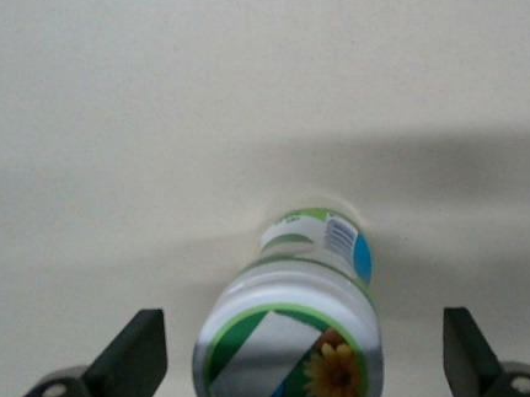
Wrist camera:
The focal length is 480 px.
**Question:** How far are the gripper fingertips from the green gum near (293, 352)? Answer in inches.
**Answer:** 1.0 in

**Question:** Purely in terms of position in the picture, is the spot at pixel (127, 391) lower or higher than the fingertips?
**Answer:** lower

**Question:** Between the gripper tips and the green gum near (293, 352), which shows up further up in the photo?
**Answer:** the gripper tips

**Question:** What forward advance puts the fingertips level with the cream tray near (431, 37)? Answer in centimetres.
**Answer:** 5.6 cm

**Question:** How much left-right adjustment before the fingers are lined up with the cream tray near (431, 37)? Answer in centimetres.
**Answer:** right 4.9 cm

